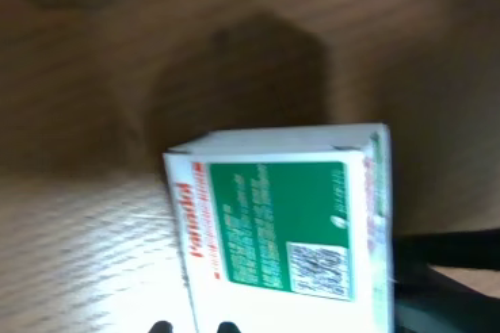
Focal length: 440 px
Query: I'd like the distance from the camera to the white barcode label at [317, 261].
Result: 10 cm.
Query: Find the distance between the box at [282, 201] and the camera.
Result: 10 cm.
